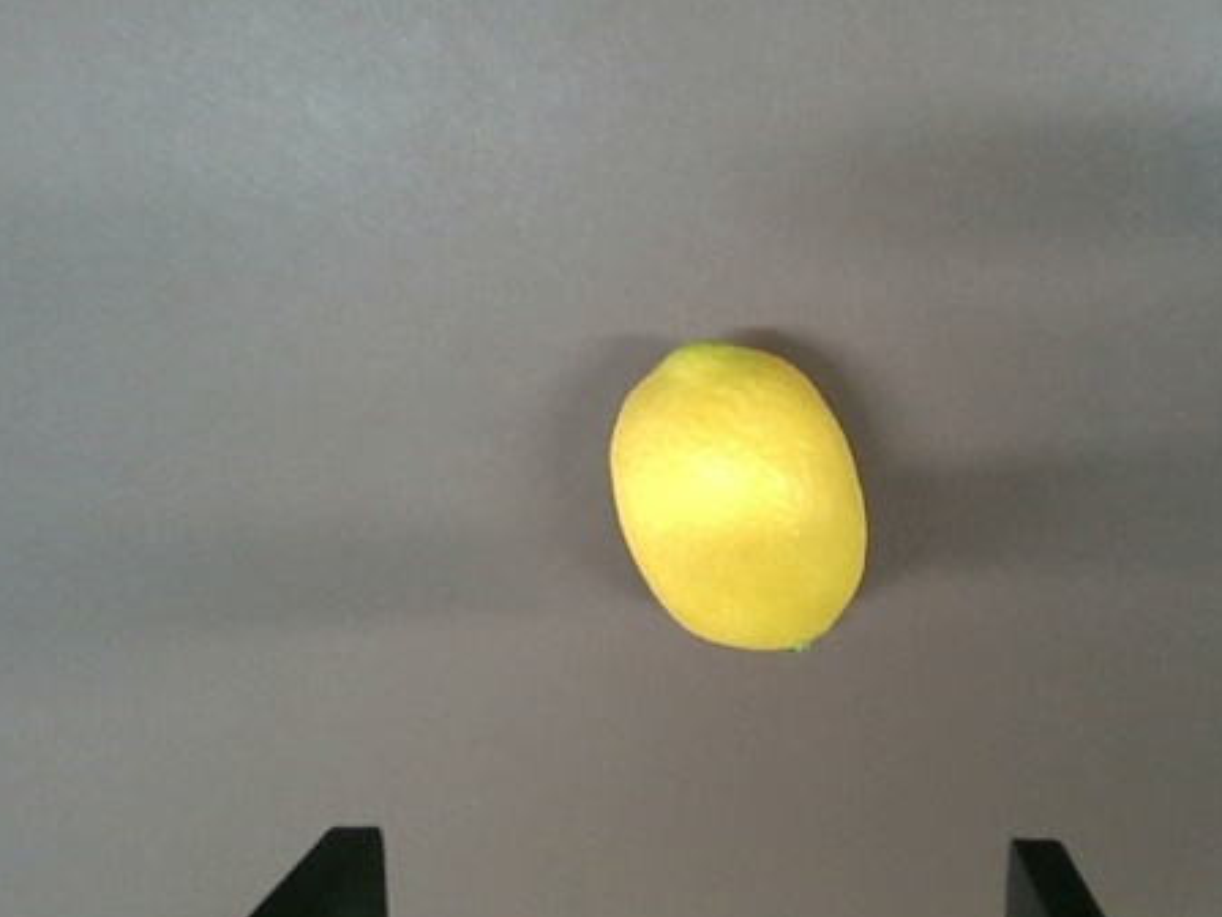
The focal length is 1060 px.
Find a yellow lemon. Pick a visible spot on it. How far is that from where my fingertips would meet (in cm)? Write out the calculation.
Where the fingertips would meet: at (697, 889), depth ≈ 16.4 cm
Yellow lemon: at (737, 498), depth ≈ 25.6 cm
Forward = object depth - fingertip depth = 25.6 - 16.4 = 9.2 cm
Right of the fingertips ≈ 0.4 cm
Down from the fingertips ≈ -6.0 cm
Total distance = sqrt(forward^2 + right^2 + down^2) = sqrt(9.2^2 + 0.4^2 + (-6.0)^2) = 11.0 cm
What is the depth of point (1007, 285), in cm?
29.5
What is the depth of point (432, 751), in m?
0.342
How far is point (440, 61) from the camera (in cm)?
27.7
